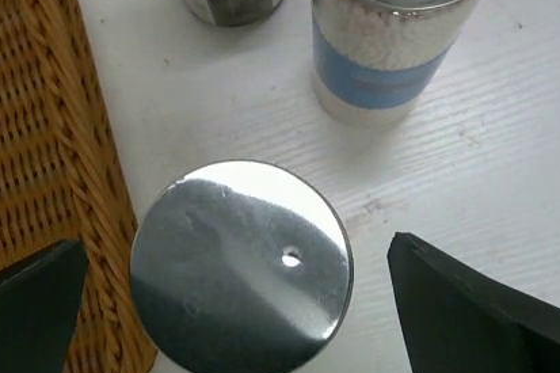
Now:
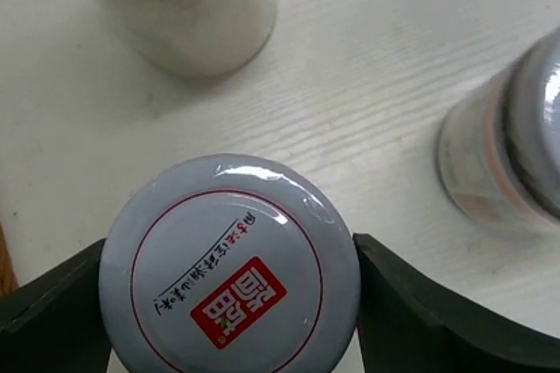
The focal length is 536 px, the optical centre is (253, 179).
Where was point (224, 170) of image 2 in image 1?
out of view
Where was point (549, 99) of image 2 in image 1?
out of view
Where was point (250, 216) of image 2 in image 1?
out of view
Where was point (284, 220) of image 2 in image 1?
out of view
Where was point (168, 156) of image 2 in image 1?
out of view
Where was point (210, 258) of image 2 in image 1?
out of view
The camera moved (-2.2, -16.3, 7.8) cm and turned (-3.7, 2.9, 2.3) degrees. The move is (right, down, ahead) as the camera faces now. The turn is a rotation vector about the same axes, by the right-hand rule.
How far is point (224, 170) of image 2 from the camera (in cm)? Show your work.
Same point in image 1: out of view, so can't triangulate
Depth by eye ≈ 11.8 cm
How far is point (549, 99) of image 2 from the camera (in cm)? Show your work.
Same point in image 1: out of view, so can't triangulate
Depth by eye ≈ 12.6 cm
